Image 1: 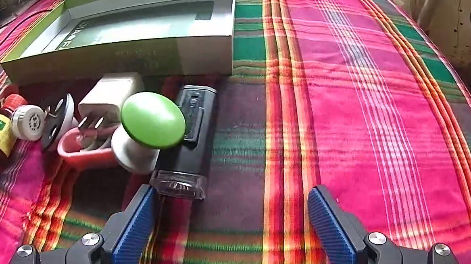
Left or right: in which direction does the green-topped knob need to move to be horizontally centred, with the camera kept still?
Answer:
right
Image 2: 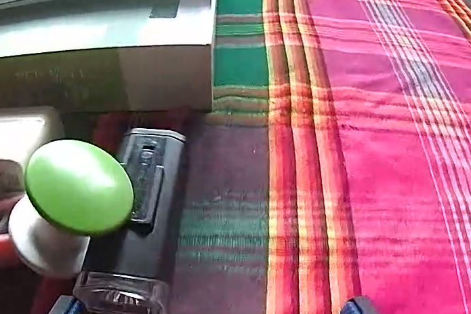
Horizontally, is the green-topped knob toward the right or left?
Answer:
left
